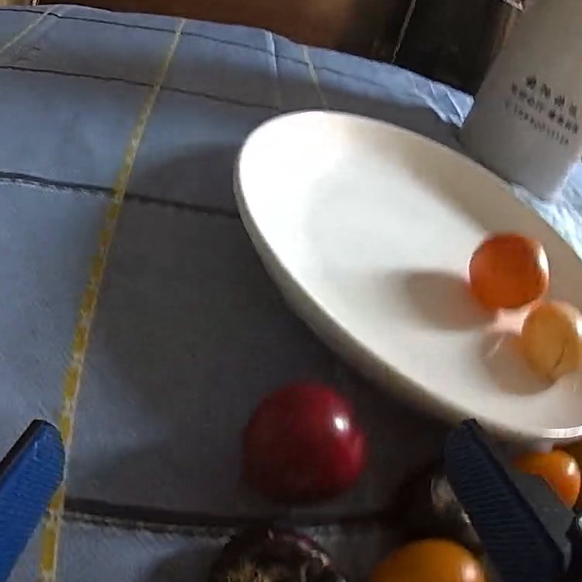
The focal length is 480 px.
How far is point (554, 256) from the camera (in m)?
0.301
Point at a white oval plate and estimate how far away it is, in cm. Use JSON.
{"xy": [366, 218], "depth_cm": 28.4}
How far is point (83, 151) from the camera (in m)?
0.269
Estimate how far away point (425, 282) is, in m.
0.256
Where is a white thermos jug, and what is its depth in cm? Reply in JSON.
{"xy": [552, 85], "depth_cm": 36.9}
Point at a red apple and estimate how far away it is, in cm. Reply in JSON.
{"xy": [301, 440], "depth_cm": 13.6}
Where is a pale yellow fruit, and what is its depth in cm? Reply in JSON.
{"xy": [555, 341], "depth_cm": 21.3}
